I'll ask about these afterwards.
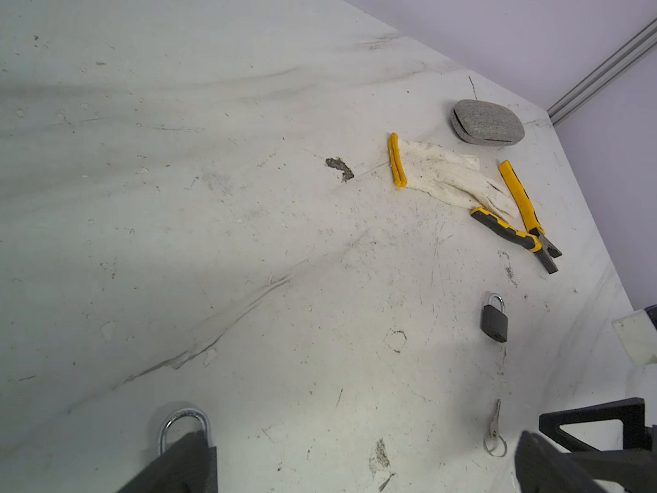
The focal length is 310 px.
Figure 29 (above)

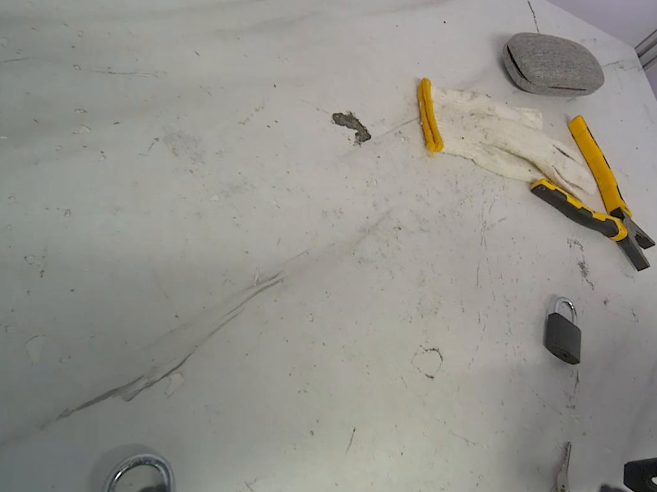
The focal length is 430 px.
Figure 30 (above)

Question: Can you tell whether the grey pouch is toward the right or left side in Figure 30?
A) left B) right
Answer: B

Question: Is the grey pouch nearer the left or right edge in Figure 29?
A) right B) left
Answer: A

